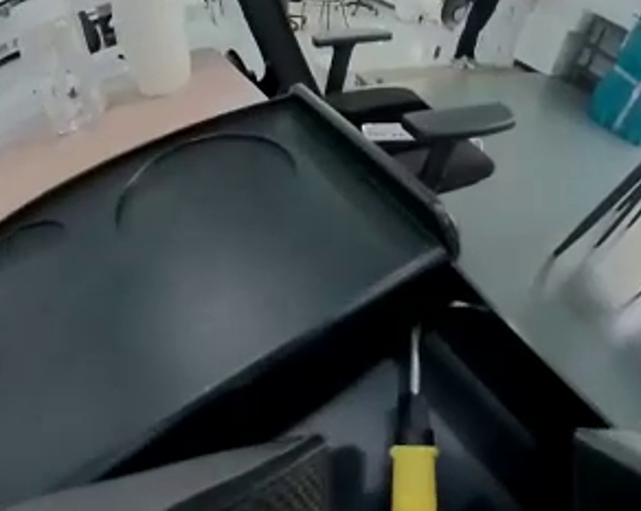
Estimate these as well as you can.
> Tell me the distance from the camera to the surface at 163,180. Answer in a sentence.
That's 0.16 m.
> Guess how far the surface at 554,161 is from the lens. Tell me briefly.
1.63 m from the camera.
> Distance from camera: which is greater, the surface at 354,18 or the surface at 512,161? Answer in a sentence.
The farther one is the surface at 354,18.
